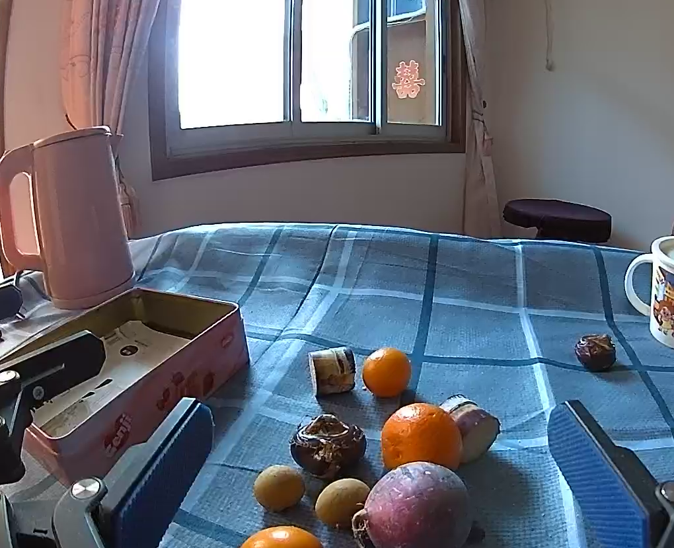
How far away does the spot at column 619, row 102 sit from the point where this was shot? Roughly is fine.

Approximately 177 cm.

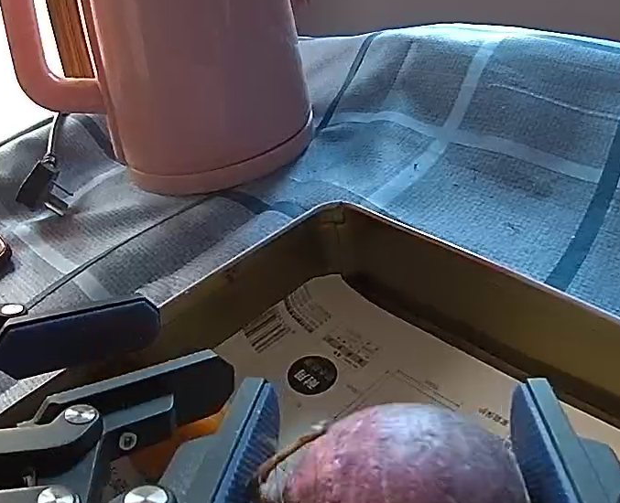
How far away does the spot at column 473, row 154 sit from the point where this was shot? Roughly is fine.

Approximately 31 cm.

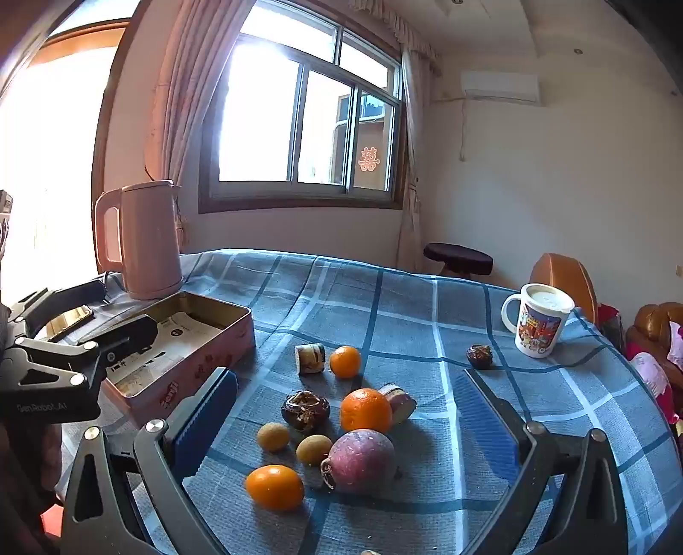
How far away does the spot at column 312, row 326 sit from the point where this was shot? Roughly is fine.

Approximately 38 cm.

